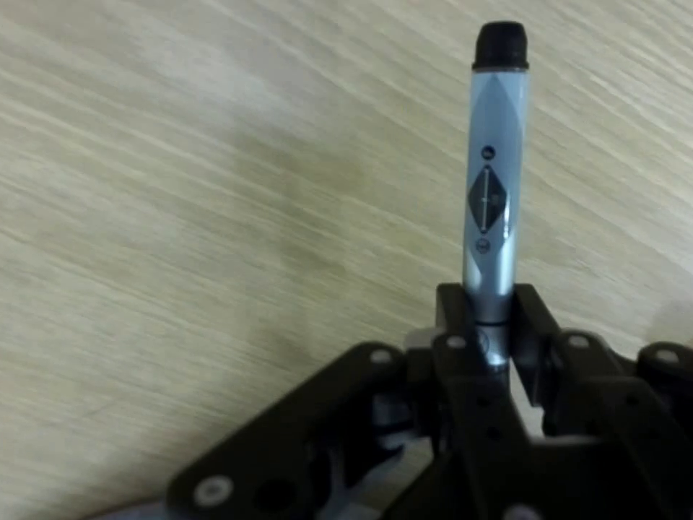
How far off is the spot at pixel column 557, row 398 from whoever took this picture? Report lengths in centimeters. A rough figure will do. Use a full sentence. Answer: The depth at the spot at pixel column 557, row 398 is 12 cm.
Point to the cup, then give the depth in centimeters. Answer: I'd need a view that shows the cup, and this one doesn't.
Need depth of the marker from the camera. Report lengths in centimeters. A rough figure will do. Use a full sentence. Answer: In this image, the depth of the marker is roughly 14 cm.
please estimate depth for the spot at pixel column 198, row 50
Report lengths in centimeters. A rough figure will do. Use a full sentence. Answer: The camera sees the spot at pixel column 198, row 50 at a depth of 20 cm.
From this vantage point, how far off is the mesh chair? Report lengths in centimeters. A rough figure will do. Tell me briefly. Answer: I can't see the mesh chair here.
